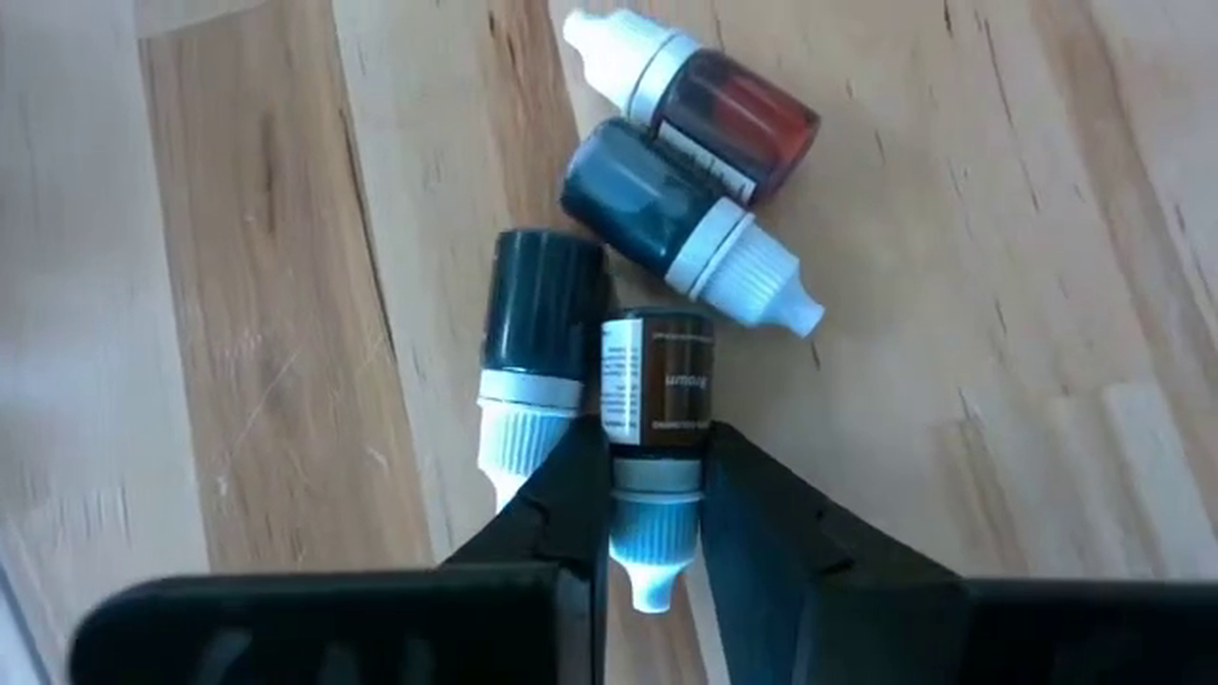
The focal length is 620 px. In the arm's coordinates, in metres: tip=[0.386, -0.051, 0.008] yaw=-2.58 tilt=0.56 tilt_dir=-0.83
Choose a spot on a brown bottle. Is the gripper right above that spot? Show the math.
Brown bottle: at (657, 408)
Where the gripper would land: (670, 455)
Offset right in the picture ~ -0.002 m
Offset up in the picture ~ 0.006 m
Picture right, in the arm's axes = (cos(yaw), sin(yaw)) = (cos(-2.58), sin(-2.58)) = (-0.846, -0.533)
Picture up, in the arm's axes = (-sin(yaw), cos(yaw)) = (0.533, -0.846)
Move = offset right * picture right + offset up * picture up = -0.002 * (-0.846, -0.533) + 0.006 * (0.533, -0.846) = (0.005, -0.004) m
Target = tip + move = (0.386, -0.051) + (0.005, -0.004) = (0.391, -0.055) m
Length of the move = sqrt(0.005**2 + (-0.004)**2) = 0.006 m
Lined up (within 0.02 m)? 0.006 < 0.02, so yes
